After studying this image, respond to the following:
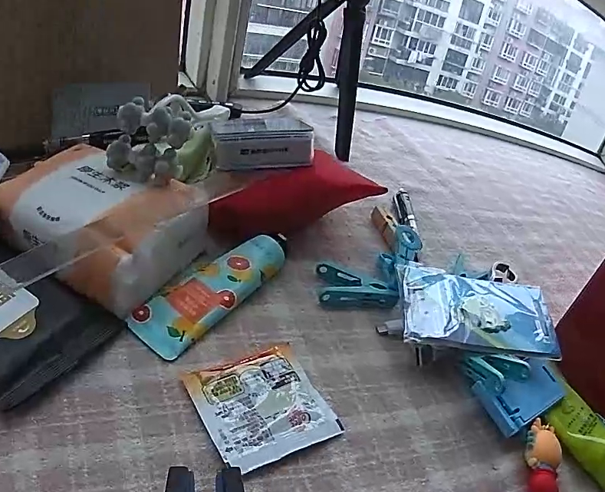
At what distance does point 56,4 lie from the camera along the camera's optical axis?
12.13 inches

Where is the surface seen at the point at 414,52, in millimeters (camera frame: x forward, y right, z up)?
(1115, 299, 500)

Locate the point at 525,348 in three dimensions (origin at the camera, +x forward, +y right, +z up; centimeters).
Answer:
(25.7, 13.6, -5.2)

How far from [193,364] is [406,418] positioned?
11.6cm

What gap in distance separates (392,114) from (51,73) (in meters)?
0.447

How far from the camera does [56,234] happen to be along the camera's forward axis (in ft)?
0.722

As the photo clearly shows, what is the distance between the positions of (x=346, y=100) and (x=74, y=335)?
0.344 meters

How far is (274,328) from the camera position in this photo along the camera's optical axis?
0.852 ft

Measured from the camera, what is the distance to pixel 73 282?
0.229 m

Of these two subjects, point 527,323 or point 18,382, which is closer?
point 18,382

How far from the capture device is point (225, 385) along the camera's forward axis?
21.7 cm

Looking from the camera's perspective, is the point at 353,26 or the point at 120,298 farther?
the point at 353,26

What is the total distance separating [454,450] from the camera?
226mm

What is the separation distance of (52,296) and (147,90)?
18.5 cm

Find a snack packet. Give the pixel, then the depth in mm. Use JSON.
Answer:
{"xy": [258, 404], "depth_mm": 212}

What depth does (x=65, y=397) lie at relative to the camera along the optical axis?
0.188 metres

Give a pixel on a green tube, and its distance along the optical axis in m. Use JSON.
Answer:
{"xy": [592, 436], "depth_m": 0.238}

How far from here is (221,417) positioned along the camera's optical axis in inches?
7.99

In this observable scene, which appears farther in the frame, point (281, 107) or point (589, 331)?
point (281, 107)
